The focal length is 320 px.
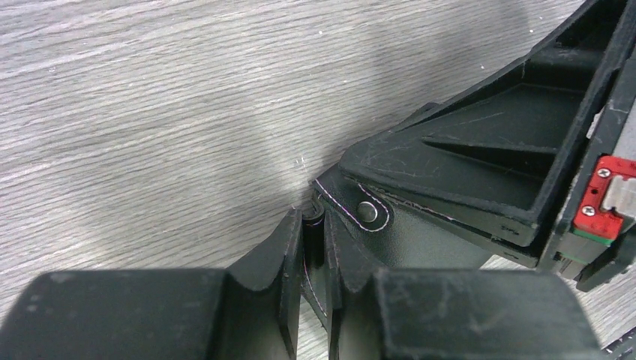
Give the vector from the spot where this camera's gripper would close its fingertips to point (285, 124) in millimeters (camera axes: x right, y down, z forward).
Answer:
(-12, -45, 2)

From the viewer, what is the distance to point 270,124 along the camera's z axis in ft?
0.491

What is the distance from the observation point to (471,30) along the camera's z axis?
0.181 meters

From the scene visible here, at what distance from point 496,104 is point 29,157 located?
176 mm

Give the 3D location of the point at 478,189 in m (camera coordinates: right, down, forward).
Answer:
(0.052, 0.003, 0.105)

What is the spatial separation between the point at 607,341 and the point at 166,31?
0.333 m

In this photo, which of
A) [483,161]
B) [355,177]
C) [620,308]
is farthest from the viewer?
[620,308]

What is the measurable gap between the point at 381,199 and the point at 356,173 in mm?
22

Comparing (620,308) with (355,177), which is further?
(620,308)

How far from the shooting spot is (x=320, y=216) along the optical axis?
142 mm

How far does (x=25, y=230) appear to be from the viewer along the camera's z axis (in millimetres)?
123

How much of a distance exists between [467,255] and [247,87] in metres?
0.137

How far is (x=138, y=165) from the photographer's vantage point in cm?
13.4

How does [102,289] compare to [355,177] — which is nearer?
[102,289]

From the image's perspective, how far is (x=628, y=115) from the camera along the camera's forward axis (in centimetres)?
7.6

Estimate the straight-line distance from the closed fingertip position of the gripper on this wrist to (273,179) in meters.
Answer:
0.026

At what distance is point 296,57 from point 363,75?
0.035 meters

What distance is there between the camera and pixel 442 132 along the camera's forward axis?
12.1cm

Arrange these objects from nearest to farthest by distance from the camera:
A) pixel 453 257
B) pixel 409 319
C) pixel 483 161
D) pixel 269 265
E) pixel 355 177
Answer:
pixel 409 319, pixel 269 265, pixel 483 161, pixel 355 177, pixel 453 257

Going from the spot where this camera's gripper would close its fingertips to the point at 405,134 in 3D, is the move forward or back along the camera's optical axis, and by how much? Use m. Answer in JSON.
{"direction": "back", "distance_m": 0.020}

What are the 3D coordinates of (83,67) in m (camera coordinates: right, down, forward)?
(-0.093, -0.045, 0.127)

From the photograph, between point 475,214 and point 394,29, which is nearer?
point 475,214

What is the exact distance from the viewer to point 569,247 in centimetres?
7.9

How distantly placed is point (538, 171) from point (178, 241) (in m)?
0.137

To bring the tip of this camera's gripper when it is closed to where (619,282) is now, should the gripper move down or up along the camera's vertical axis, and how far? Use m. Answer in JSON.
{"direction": "down", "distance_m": 0.054}

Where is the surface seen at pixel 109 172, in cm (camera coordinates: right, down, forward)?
(-8.5, -0.4, 13.1)

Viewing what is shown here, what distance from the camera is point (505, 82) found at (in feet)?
0.374
